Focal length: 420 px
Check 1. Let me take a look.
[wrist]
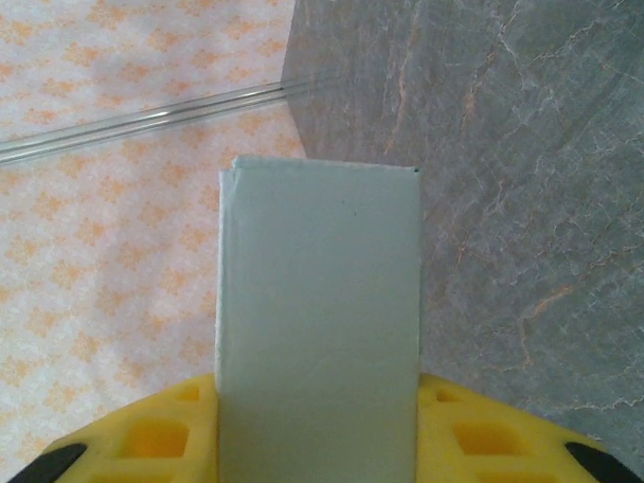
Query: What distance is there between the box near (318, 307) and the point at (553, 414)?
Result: 38.2 cm.
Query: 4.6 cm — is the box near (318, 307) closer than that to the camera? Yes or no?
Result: No.
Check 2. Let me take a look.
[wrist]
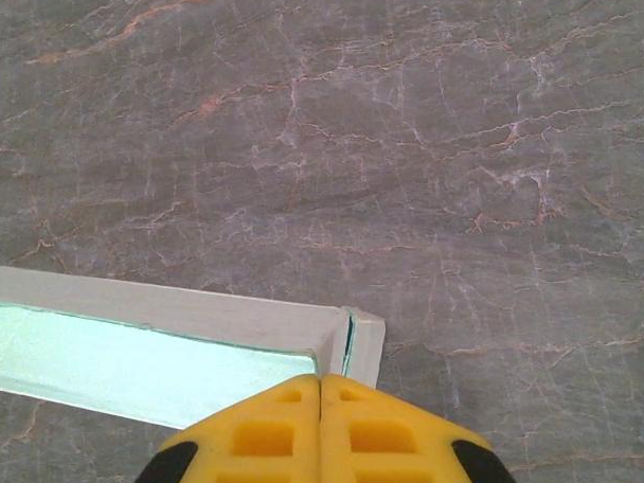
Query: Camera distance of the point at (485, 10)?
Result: 25.5 cm.
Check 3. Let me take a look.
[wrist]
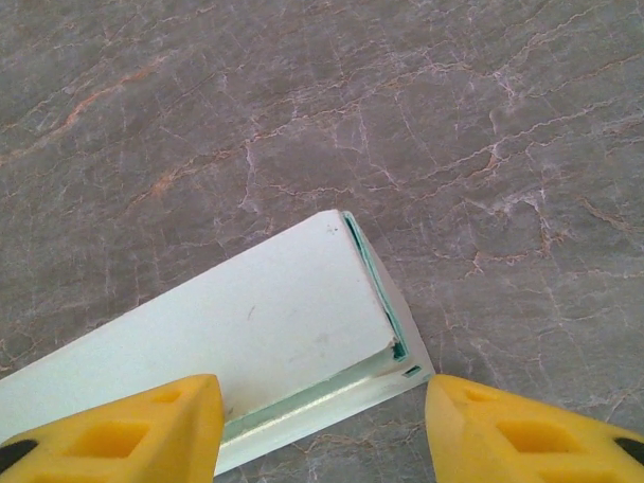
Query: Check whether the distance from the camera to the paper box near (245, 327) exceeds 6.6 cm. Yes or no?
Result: Yes.
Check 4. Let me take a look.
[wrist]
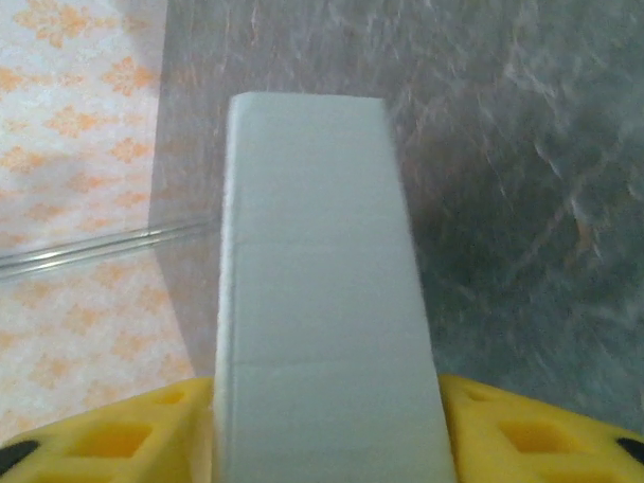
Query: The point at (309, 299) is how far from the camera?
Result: 8.1 cm.
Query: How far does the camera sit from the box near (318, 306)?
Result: 8.0 cm.
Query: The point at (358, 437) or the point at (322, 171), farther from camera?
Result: The point at (322, 171).
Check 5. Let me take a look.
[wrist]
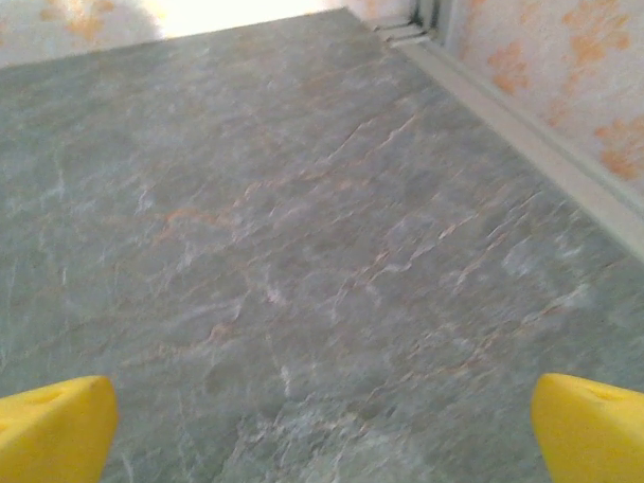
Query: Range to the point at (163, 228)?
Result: 22.4 cm.
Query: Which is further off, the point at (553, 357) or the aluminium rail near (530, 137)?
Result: The aluminium rail near (530, 137).
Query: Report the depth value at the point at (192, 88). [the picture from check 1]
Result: 82.1 cm.
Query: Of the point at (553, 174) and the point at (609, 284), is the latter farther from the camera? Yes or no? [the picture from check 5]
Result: No.
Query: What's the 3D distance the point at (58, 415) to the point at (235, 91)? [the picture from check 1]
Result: 71.8 cm.
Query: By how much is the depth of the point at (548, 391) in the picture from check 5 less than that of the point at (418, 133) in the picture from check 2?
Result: 15.5 cm.
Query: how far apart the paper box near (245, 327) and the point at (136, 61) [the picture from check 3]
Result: 28.3 cm.
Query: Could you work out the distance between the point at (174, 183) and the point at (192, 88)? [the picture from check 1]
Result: 19.5 cm.
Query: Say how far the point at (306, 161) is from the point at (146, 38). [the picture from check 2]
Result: 17.7 cm.
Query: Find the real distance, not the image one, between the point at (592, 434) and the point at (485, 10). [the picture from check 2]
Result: 24.2 cm.
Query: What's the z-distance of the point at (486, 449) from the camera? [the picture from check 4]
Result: 6.4 cm.
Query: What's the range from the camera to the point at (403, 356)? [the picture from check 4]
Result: 7.8 cm.
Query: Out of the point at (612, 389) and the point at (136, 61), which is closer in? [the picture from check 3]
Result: The point at (612, 389).
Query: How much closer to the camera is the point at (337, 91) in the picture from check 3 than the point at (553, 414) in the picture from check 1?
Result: 12.5 cm.
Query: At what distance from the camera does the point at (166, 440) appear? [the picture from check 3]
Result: 6.5 cm.
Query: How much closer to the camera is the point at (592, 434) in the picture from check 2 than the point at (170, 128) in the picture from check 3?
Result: 9.0 cm.
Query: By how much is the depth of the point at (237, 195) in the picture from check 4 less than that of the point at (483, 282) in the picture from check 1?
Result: 32.1 cm.
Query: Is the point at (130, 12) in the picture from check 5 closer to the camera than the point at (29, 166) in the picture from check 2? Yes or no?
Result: No.
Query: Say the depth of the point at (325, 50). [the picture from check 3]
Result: 25.8 cm.
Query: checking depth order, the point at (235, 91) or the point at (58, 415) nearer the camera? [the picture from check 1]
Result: The point at (58, 415).
